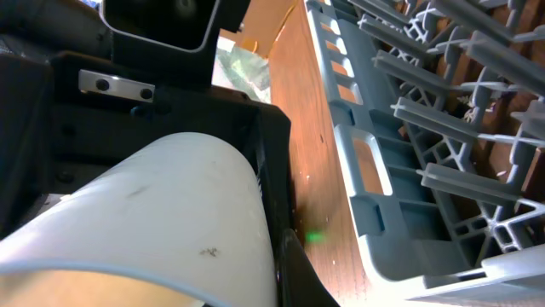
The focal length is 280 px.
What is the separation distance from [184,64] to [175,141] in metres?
0.046

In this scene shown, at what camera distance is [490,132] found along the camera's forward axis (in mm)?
208

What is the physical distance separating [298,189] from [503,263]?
36.8cm

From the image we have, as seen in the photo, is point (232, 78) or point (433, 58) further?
point (232, 78)

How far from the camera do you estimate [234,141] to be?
15.5cm

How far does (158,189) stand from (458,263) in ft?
0.709

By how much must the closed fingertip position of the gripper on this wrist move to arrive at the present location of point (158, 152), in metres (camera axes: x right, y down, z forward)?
(-0.041, -0.035, 0.007)

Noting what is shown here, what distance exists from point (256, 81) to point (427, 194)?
28.49 inches

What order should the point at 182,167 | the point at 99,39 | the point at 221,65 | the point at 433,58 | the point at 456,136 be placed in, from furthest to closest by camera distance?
1. the point at 221,65
2. the point at 433,58
3. the point at 456,136
4. the point at 99,39
5. the point at 182,167

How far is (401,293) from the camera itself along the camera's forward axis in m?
0.146

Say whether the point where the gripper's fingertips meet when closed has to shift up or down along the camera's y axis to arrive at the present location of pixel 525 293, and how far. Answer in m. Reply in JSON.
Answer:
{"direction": "down", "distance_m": 0.031}

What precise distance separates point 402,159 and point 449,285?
0.141 m

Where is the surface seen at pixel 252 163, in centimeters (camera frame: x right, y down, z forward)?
(-0.9, 0.5, 13.7)

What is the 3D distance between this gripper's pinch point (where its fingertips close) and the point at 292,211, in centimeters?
38.7

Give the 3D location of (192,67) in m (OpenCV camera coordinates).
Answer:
(-0.039, -0.042, 0.138)

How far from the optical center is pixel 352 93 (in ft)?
0.906

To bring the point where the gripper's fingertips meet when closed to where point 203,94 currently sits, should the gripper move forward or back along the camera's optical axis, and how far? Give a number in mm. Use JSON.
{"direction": "forward", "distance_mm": 45}

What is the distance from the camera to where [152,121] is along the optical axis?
13.9 centimetres

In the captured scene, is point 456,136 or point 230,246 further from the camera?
point 456,136

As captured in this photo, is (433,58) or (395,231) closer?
(395,231)

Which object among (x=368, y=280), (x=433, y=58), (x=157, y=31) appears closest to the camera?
(x=157, y=31)

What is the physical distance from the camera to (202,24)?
0.398 feet

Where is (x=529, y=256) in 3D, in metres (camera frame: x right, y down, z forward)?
(0.096, 0.039, 0.102)

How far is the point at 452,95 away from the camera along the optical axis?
0.777 ft

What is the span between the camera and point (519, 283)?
0.364 feet

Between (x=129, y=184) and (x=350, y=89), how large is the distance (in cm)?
24.4

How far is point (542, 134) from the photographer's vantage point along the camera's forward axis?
118 millimetres
